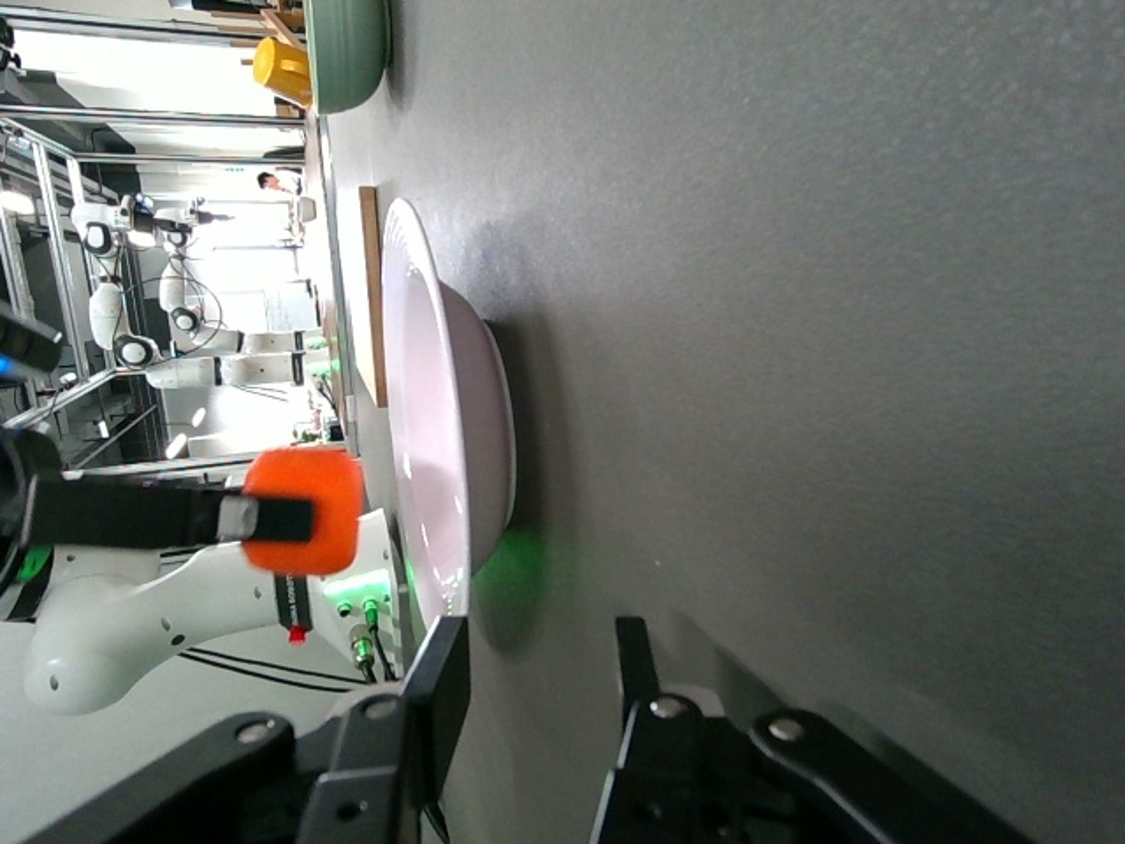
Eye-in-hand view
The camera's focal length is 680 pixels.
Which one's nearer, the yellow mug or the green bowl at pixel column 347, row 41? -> the green bowl
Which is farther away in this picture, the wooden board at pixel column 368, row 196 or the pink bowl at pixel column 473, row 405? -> the wooden board
